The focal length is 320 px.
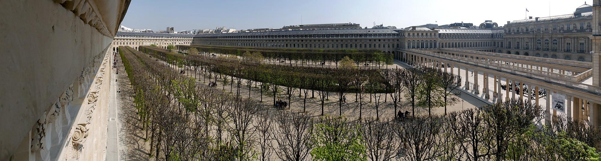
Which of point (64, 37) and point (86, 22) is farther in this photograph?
point (86, 22)

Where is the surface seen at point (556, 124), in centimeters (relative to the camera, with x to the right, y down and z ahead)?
(1178, 203, 1459)

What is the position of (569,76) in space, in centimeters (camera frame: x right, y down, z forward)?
(1702, -28, 2005)

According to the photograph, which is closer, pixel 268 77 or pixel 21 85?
pixel 21 85

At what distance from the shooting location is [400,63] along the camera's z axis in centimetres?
7119

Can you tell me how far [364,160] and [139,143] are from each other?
13015 mm

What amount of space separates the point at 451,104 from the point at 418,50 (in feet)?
124

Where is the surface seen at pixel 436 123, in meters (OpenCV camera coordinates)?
(6.51, 2.05, 15.16)

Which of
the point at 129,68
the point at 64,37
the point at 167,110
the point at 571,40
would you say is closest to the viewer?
the point at 64,37

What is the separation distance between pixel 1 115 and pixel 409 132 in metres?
17.2

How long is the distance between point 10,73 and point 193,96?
23.3 metres

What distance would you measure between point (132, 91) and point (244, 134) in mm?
21942

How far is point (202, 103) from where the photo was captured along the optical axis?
20.0 m

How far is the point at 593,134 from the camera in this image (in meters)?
12.1

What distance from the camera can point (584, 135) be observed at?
12.1m

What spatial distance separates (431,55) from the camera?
50375 mm

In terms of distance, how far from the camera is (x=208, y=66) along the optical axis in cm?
4181

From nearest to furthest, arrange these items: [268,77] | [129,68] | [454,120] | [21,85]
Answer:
[21,85]
[454,120]
[268,77]
[129,68]

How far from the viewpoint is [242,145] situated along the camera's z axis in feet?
42.3

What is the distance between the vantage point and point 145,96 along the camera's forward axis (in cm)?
1992

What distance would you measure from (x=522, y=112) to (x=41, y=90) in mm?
19342

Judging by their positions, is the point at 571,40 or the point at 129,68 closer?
the point at 129,68

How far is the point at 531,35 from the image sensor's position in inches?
2721
